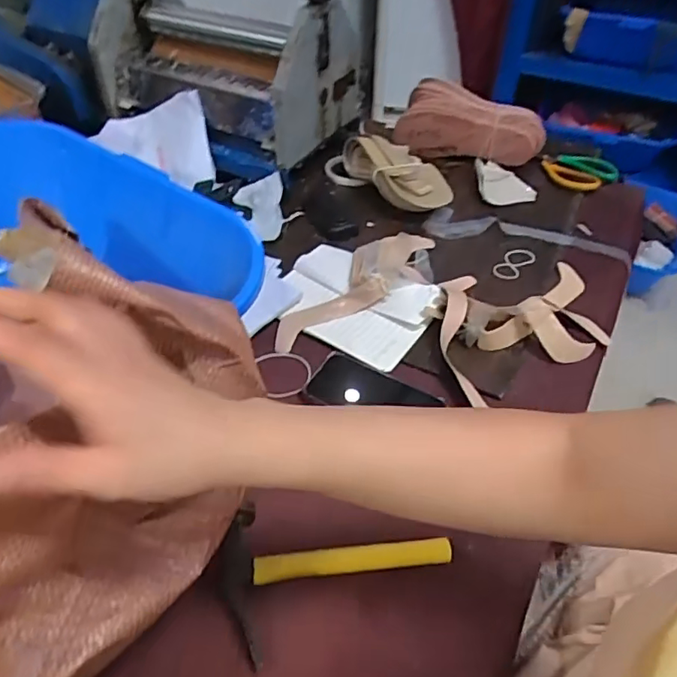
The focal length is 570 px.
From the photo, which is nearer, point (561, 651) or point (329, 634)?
point (329, 634)

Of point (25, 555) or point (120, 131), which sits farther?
point (120, 131)

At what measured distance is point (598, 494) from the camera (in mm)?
314

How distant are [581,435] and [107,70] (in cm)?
91.4

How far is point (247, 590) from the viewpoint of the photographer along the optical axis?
46.1cm

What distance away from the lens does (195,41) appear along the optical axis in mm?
902

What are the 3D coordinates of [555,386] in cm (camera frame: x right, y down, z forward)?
(25.1, 5.6, 65.6)

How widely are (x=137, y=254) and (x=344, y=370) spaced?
0.909 feet

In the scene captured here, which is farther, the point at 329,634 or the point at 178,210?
the point at 178,210

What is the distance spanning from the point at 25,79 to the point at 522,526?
3.115ft

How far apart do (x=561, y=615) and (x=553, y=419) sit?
0.328 m

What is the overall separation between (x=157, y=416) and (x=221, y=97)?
29.05 inches

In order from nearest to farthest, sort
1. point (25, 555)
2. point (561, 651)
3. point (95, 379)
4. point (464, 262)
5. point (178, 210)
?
point (95, 379) < point (25, 555) < point (561, 651) < point (178, 210) < point (464, 262)

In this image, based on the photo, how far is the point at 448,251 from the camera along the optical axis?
825 millimetres

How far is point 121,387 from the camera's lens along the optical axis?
0.872ft

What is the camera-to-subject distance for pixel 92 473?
0.867ft

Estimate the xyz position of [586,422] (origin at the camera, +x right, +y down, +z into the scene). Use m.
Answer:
(0.145, 0.049, 0.332)

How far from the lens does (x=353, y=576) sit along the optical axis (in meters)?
0.482

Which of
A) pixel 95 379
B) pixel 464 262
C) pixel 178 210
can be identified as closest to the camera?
pixel 95 379

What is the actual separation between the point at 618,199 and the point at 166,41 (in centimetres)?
77.4

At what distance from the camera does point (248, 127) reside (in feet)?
2.861

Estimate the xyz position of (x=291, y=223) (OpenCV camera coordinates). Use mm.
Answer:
(-72, -177, 872)

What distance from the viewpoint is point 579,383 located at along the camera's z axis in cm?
66.4
